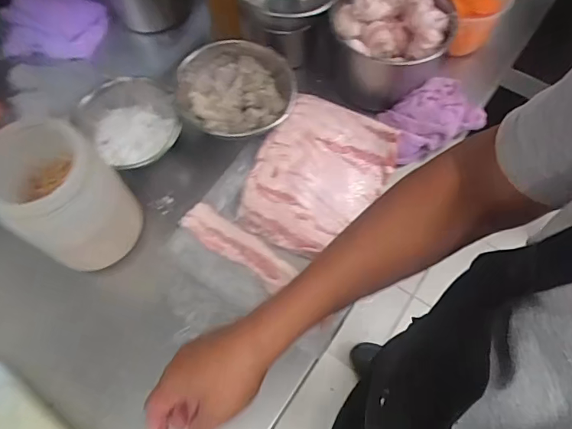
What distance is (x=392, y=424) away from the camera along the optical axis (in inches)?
12.58

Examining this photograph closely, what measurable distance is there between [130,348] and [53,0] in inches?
23.93

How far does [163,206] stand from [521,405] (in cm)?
51.4

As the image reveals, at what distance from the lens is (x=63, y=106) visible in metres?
0.71

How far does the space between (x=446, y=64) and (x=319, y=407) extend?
98.9cm

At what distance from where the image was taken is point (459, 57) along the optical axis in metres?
0.72

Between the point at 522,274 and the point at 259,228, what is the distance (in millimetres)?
401

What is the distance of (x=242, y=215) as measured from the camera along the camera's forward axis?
0.61m

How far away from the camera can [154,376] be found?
56.3cm

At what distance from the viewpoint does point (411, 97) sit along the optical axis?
65.3 centimetres

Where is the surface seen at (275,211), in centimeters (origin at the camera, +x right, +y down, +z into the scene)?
(-1.4, -0.5, 60.2)

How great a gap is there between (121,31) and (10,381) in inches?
22.38

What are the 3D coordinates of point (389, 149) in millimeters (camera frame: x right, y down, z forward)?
(149, -94, 640)

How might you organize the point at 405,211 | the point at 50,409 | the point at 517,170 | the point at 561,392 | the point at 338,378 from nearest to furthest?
1. the point at 561,392
2. the point at 517,170
3. the point at 405,211
4. the point at 50,409
5. the point at 338,378

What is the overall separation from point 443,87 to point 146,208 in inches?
18.15

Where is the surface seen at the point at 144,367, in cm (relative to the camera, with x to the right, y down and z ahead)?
(-17.9, 19.2, 56.1)

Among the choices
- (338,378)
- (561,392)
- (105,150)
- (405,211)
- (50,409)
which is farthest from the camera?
(338,378)

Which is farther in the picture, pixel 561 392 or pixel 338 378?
pixel 338 378

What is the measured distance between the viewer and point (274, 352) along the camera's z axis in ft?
1.30

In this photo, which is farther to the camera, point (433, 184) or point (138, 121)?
point (138, 121)

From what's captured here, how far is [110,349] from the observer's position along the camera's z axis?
1.828ft

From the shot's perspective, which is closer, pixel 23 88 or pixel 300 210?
pixel 300 210

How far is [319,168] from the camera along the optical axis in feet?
2.08
